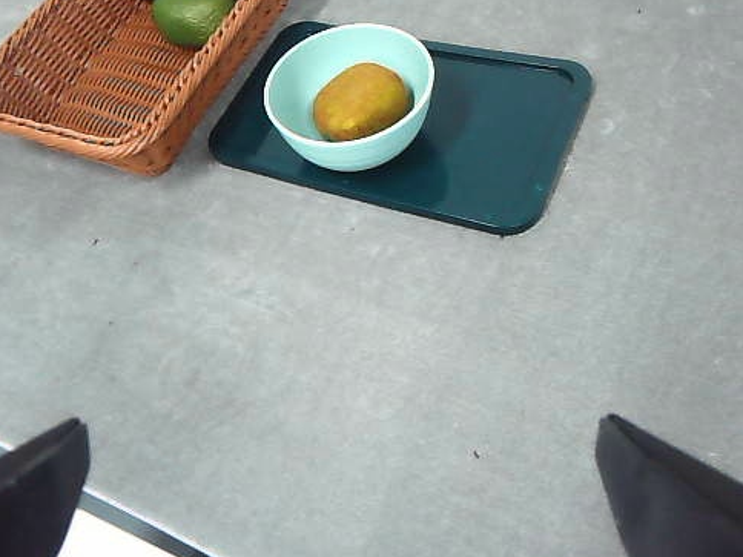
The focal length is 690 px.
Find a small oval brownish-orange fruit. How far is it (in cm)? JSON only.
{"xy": [369, 97], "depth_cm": 48.8}
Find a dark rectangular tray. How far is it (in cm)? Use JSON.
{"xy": [481, 166], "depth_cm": 49.2}
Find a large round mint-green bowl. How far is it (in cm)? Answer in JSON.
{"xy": [338, 48], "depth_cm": 51.7}
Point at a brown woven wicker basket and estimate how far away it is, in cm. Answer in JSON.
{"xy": [86, 82], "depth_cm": 61.7}
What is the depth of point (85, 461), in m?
0.12
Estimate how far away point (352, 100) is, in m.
0.49
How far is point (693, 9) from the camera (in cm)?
53.8
